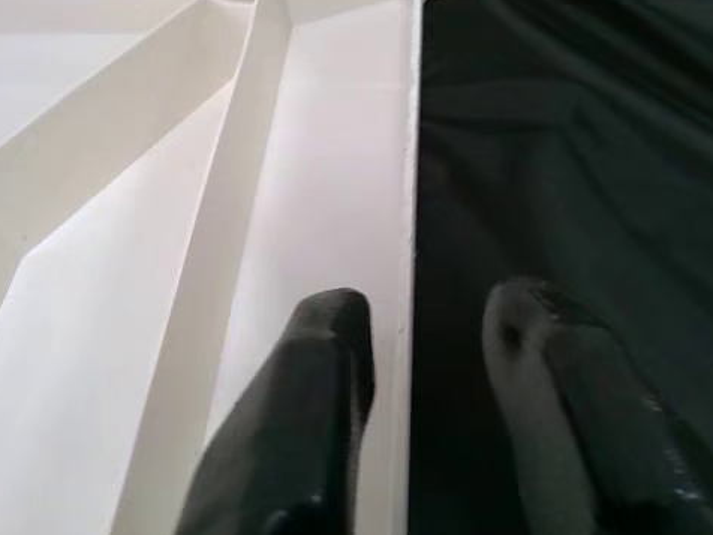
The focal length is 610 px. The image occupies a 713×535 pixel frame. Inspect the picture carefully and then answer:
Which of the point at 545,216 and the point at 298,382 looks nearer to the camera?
the point at 298,382

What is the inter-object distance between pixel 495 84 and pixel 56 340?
6.03 inches

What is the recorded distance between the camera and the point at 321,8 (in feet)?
0.691

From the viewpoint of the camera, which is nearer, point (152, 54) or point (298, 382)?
point (298, 382)

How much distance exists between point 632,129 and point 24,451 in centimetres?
18.9

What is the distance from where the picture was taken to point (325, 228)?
16.1cm

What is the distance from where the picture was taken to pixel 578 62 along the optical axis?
0.211 metres

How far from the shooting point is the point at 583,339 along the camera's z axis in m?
0.071

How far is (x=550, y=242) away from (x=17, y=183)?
0.140 m

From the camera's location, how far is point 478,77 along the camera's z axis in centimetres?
20.6

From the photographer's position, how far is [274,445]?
6.1cm

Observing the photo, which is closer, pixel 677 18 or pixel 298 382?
pixel 298 382

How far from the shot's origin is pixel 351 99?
192mm

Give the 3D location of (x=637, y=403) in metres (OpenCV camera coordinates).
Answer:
(0.029, 0.014, 0.062)

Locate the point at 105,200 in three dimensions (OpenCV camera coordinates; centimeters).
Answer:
(-7.1, -1.9, 17.5)

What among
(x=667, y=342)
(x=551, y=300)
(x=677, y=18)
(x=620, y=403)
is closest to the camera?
(x=620, y=403)

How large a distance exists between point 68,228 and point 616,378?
0.494 ft

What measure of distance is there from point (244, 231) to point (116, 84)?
0.060m

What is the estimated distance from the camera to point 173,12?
0.666 ft

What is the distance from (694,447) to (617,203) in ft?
0.418

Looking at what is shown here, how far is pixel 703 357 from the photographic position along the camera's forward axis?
14.3cm

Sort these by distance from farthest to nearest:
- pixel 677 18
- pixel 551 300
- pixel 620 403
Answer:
pixel 677 18 → pixel 551 300 → pixel 620 403

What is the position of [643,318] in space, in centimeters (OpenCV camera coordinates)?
(7.2, 1.3, 15.1)
